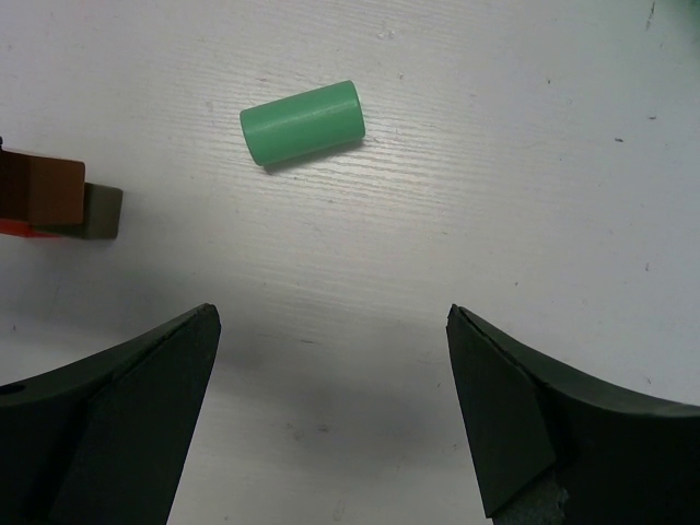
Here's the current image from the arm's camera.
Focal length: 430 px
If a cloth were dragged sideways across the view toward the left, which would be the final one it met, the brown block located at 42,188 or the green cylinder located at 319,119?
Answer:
the brown block
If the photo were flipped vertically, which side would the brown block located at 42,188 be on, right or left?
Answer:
left
